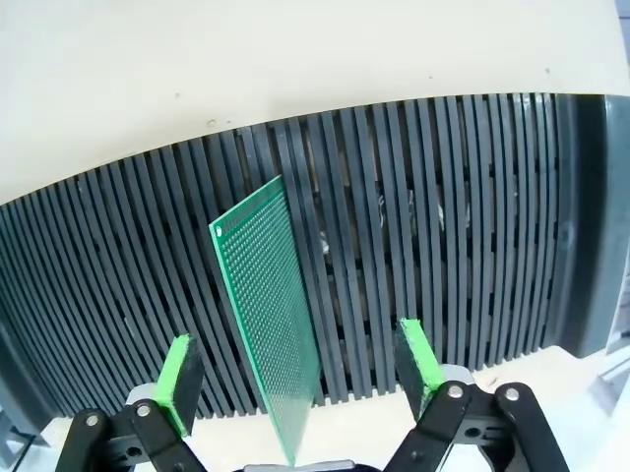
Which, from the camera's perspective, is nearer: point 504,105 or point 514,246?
point 504,105

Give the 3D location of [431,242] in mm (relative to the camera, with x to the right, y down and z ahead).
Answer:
(62, -2, 185)

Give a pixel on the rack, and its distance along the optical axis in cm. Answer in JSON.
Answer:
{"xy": [472, 246], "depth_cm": 18.7}

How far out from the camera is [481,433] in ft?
0.289

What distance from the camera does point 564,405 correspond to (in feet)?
0.931

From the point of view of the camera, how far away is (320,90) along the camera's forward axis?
0.578 ft

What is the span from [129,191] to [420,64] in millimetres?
173

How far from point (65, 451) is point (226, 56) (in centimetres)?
18.6

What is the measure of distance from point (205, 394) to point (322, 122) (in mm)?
191

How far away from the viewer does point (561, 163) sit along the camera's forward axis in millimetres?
172

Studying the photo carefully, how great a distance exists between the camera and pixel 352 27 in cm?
16.4

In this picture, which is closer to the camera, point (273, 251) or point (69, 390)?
point (273, 251)

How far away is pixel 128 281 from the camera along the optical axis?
0.611 ft

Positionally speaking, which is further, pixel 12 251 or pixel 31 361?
pixel 31 361

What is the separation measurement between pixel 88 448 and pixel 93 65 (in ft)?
0.647

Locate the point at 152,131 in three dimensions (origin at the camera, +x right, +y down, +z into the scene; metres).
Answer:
(-0.092, -0.064, 0.178)

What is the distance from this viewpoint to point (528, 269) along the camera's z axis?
0.194 metres

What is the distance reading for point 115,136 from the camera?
17.6 centimetres
